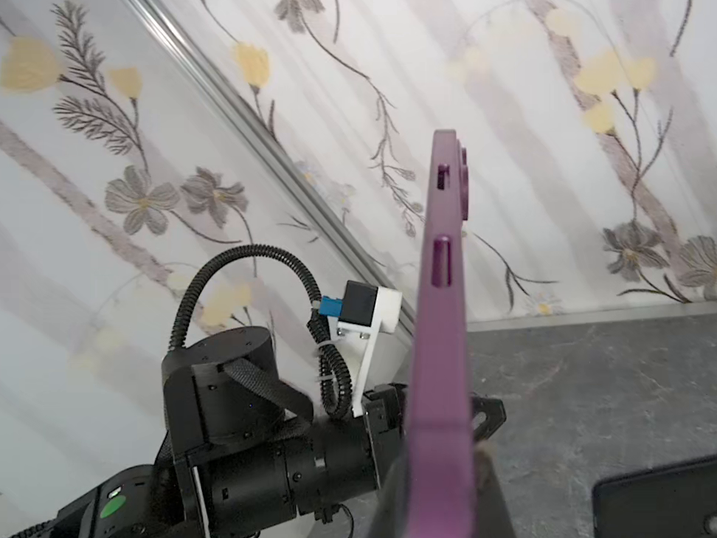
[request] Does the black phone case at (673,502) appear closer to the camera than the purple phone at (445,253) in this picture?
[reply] no
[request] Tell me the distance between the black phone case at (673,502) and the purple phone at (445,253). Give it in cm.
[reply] 52.9 centimeters
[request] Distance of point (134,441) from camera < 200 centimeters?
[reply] yes
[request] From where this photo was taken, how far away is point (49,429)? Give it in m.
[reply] 0.733 meters
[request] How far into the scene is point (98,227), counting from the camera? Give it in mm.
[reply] 780 millimeters
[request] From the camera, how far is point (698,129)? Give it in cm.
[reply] 49.4 centimeters
